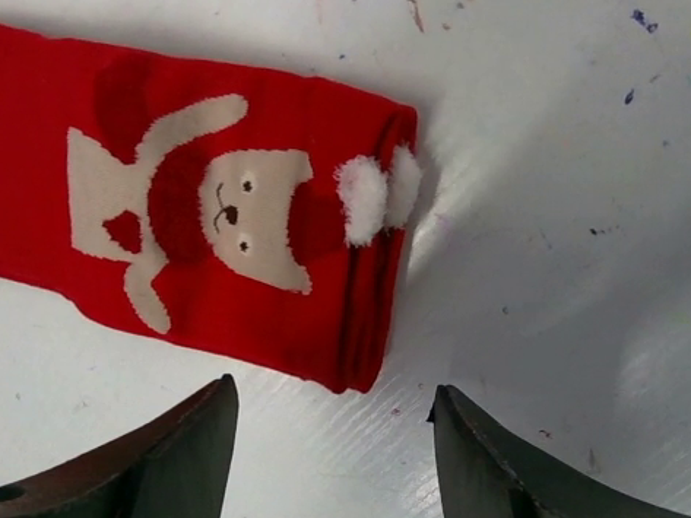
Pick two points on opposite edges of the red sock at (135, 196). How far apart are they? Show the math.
Real span: about 7.9 cm
Endpoints: (109, 324), (164, 57)
Span in pixels = sqrt((164 - 109)^2 + (324 - 57)^2) = 273 px
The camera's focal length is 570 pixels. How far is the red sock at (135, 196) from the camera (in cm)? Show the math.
Distance = focal length * real span / span in pixels = 570 * 7.9 / 273 = 16.5 cm
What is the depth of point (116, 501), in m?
0.076
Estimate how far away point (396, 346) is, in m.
0.166
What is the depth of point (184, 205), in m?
0.157
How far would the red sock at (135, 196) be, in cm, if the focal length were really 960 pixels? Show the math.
Distance = focal length * real span / span in pixels = 960 * 7.9 / 273 = 27.8 cm
